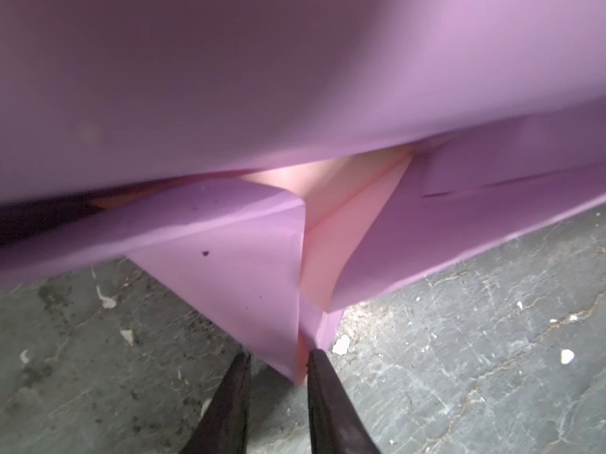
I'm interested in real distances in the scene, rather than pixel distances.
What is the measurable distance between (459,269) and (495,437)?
0.074m

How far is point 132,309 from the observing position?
86 mm

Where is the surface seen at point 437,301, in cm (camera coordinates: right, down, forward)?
(5.5, 2.8, 11.7)

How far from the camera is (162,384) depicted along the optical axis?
0.090 m

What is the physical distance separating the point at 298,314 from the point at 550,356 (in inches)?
5.00

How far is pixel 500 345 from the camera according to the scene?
0.419ft

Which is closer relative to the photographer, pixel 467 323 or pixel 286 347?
pixel 286 347

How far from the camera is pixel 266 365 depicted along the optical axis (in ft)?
0.327

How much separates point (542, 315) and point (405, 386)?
0.073m

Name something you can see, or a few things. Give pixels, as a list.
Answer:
- paper (229, 257)

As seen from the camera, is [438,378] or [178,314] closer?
[178,314]

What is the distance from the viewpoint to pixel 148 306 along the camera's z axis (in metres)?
0.087

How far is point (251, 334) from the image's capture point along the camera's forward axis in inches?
3.53

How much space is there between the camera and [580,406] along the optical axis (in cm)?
14.3

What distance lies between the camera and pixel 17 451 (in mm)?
80

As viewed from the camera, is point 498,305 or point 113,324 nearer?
point 113,324

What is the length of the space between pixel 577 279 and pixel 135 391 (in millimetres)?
192

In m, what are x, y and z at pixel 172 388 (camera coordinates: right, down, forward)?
(-0.045, 0.052, 0.091)
